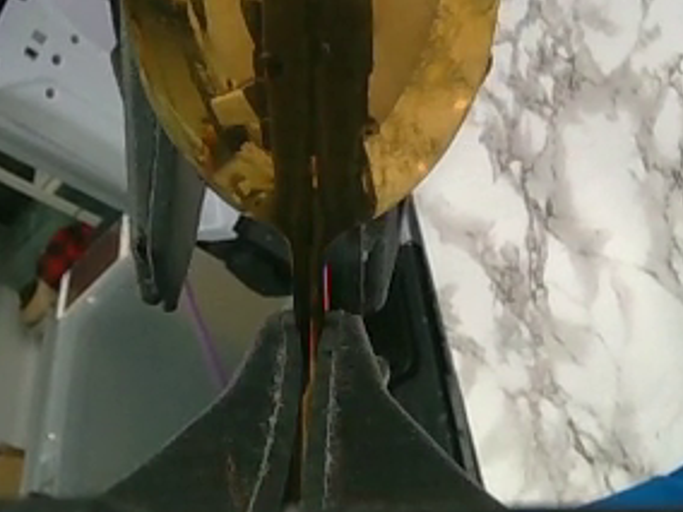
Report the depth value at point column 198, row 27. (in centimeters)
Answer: Its depth is about 10.2 centimeters.
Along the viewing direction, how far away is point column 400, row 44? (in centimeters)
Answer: Somewhere near 10.0 centimeters.
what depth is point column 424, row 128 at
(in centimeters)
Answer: 10.4 centimeters from the camera.
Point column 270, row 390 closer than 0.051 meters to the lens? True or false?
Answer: false
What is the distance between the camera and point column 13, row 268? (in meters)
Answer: Roughly 3.042 meters from the viewpoint.
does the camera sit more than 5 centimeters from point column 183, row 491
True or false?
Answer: true
